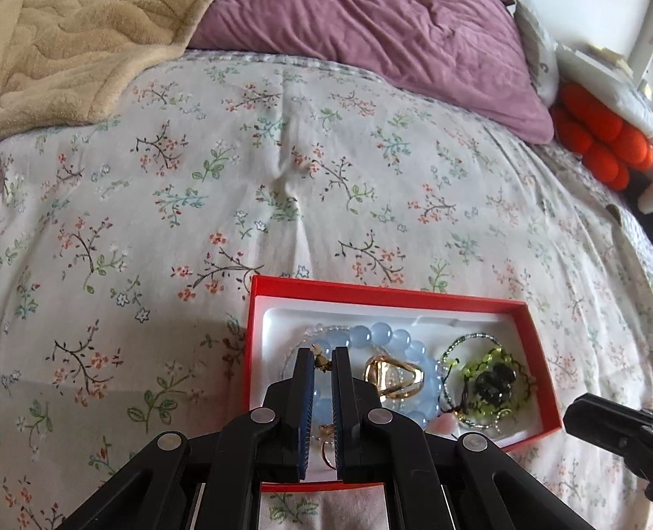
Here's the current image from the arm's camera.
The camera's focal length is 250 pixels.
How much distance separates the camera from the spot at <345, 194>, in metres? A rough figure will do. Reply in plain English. In camera coordinates, the spot at <345, 194> has a depth of 0.25 m.
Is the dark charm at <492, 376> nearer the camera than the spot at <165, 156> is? yes
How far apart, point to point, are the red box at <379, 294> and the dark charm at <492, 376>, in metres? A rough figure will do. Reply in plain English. The straight-line distance between the red box at <379, 294> and the dark charm at <492, 376> is 0.09 m.
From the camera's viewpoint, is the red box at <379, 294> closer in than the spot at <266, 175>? yes
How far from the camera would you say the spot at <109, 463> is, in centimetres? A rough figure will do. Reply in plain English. The camera sees the spot at <109, 463> at a depth of 10 cm.
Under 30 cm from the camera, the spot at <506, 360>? yes
